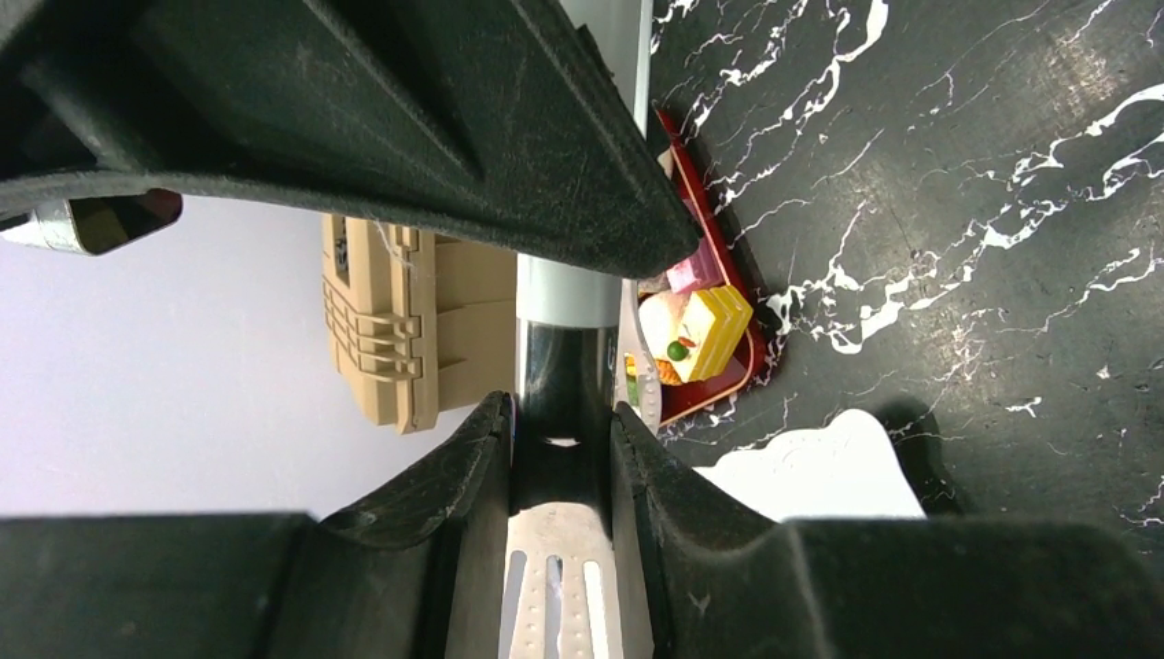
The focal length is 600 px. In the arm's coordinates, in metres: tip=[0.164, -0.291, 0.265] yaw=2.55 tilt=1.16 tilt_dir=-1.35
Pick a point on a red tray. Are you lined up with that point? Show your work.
Red tray: at (689, 397)
Where the gripper would land if it went straight down: (1020, 322)
Error right in the image ~ -0.217 m
Error up in the image ~ -0.093 m
Image right, in the arm's axes = (cos(yaw), sin(yaw)) = (cos(2.55), sin(2.55)) = (-0.830, 0.558)
Image up, in the arm's axes = (-sin(yaw), cos(yaw)) = (-0.558, -0.830)
Move = error right * image right + error up * image up = -0.217 * (-0.830, 0.558) + (-0.093) * (-0.558, -0.830) = (0.232, -0.044) m
Target = tip + move = (0.164, -0.291) + (0.232, -0.044) = (0.396, -0.335) m
Length of the move = sqrt(0.232**2 + (-0.044)**2) = 0.236 m
Lined up (within 0.02 m)? 0.236 >= 0.02, so no
